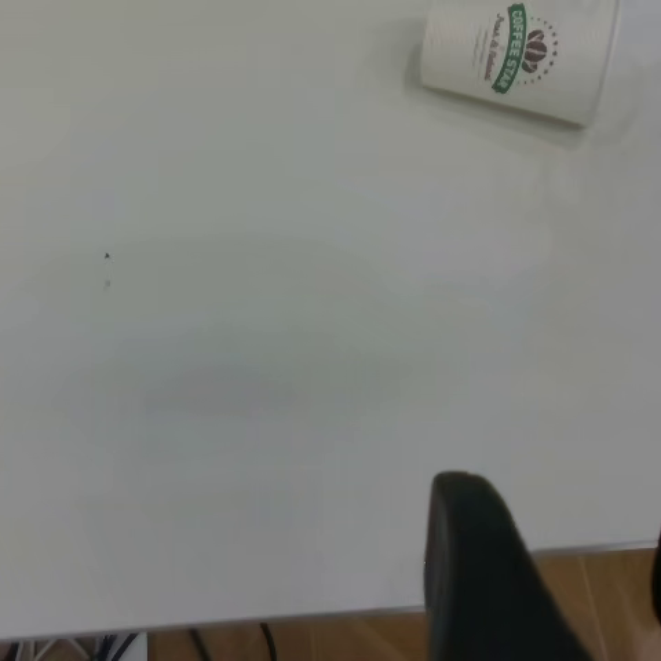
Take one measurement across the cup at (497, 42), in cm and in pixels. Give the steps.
Physical size ≈ 12.0 cm
Opposite edges: (426, 28), (608, 64)
Size in pixels = sqrt((608 - 426)^2 + (64 - 28)^2) = 186 px
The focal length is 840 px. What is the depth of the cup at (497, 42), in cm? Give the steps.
Distance = focal length * physical size / size in pixels = 840 * 12.0 / 186 = 54.2 cm
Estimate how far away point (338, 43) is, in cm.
63.6
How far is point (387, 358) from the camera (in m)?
0.52
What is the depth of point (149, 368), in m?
0.52
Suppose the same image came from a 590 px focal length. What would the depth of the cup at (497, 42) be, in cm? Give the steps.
Distance = focal length * physical size / size in pixels = 590 * 12.0 / 186 = 38.1 cm
